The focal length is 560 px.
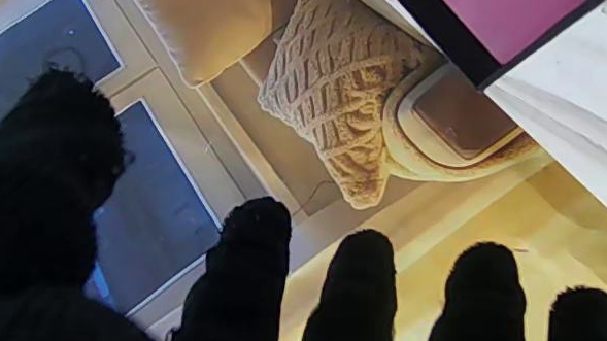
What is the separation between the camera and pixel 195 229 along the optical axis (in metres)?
0.60

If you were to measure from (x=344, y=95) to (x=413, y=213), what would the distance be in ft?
0.50

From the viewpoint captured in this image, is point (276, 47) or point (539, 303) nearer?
point (539, 303)

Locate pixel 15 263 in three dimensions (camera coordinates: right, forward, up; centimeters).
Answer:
(-3.4, 6.7, -1.1)

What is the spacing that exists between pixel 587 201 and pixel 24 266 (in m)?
0.54

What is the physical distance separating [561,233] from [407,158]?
15.3 centimetres

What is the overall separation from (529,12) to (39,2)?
789 mm

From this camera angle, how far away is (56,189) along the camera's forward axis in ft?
0.24

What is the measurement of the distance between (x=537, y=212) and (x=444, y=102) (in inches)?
5.61

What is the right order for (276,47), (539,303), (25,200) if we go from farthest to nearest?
(276,47) → (539,303) → (25,200)

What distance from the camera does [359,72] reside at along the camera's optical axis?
0.62m

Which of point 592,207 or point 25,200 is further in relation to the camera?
point 592,207

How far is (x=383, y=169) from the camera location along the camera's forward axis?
1.875 ft

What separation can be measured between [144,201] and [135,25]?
25.6cm

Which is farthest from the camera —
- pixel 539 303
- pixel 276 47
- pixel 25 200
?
pixel 276 47

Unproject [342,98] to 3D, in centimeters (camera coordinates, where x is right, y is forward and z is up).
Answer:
(4.2, 61.1, 8.0)

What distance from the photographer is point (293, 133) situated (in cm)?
61.3

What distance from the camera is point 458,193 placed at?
1.784ft

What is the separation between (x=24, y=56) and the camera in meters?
0.78

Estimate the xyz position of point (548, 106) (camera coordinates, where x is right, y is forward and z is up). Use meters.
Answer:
(0.168, 0.387, 0.044)

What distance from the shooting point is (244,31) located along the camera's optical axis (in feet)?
2.25

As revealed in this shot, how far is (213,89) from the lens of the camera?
0.66 m
